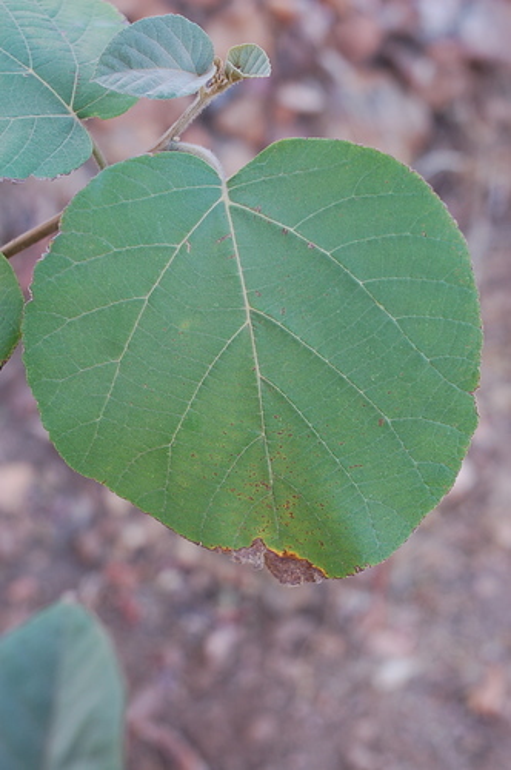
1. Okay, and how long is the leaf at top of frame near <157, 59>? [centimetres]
2.9 centimetres
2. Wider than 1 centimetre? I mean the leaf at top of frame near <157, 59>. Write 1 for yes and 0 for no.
1
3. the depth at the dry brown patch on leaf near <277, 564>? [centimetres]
31.0 centimetres
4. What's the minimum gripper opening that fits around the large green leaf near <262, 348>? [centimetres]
11.5 centimetres
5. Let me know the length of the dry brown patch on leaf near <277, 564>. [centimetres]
2.9 centimetres
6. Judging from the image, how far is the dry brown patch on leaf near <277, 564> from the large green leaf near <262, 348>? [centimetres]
5.7 centimetres
